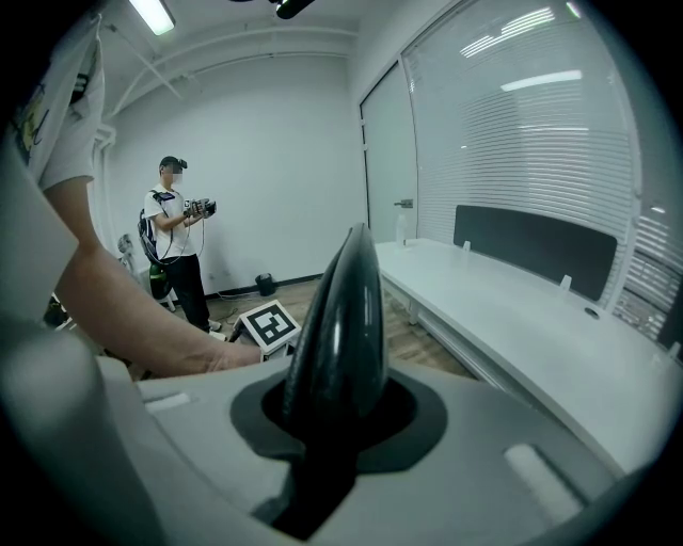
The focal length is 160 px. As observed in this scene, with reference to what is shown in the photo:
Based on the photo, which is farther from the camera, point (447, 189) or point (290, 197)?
point (290, 197)

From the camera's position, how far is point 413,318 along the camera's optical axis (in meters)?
1.331

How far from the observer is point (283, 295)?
200.4cm

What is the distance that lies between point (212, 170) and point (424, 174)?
230.6 centimetres

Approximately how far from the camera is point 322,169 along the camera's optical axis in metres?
1.784

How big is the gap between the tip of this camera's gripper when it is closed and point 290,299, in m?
1.959

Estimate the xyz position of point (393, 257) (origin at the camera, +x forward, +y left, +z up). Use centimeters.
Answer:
(75.9, -24.1, 6.7)

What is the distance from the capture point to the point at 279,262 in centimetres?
207.5

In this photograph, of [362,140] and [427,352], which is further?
[362,140]

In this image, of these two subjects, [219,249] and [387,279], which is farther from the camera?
[219,249]

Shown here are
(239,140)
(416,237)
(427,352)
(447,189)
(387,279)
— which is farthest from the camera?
(239,140)

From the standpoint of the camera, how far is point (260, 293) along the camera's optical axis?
6.727 ft

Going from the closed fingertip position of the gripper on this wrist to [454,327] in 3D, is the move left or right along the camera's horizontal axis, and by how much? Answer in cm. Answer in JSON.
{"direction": "right", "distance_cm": 26.9}

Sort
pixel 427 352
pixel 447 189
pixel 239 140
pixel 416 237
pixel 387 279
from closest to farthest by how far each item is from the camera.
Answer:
pixel 387 279 → pixel 447 189 → pixel 427 352 → pixel 416 237 → pixel 239 140

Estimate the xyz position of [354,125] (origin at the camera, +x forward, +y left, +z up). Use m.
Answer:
(1.653, -0.145, 1.887)

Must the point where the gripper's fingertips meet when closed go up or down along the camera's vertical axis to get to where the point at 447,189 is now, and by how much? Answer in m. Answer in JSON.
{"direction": "up", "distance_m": 0.565}

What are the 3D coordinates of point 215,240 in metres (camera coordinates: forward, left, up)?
(1.756, 1.675, 0.404)

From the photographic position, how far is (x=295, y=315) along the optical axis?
1.625 meters

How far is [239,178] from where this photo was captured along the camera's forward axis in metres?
1.597

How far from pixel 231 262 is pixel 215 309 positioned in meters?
0.653

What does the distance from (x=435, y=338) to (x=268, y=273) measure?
2.076 metres

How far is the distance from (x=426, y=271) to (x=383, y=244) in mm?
445

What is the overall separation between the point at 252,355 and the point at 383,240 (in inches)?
68.87

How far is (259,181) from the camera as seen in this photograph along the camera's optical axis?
5.494ft

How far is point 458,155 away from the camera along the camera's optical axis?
0.686 metres

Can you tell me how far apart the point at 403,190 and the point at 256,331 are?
1.454 m

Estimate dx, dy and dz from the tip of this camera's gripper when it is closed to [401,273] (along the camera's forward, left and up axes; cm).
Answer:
(48.1, -22.6, 4.5)
